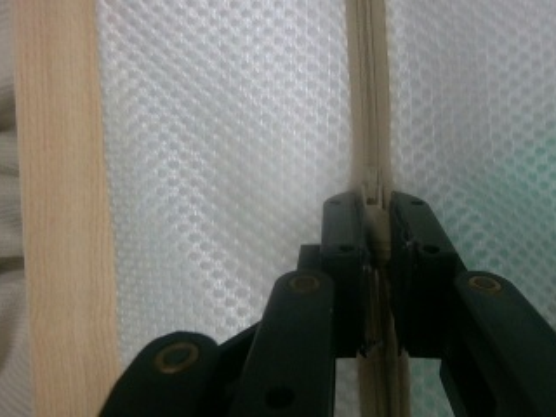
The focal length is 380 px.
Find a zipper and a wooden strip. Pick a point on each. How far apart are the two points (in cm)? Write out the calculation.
Zipper: at (367, 86), depth ≈ 10.0 cm
Wooden strip: at (54, 216), depth ≈ 14.1 cm
Difference in the image plane ≈ 12.0 cm
Depth difference = 14.1 - 10.0 = 4.1 cm
Straight-line distance = √(difference in the image plane² + depth difference²) = √(12.0² + 4.1²) = 12.7 cm
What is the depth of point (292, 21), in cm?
12.1
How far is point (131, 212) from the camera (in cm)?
13.5
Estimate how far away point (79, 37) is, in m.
0.136
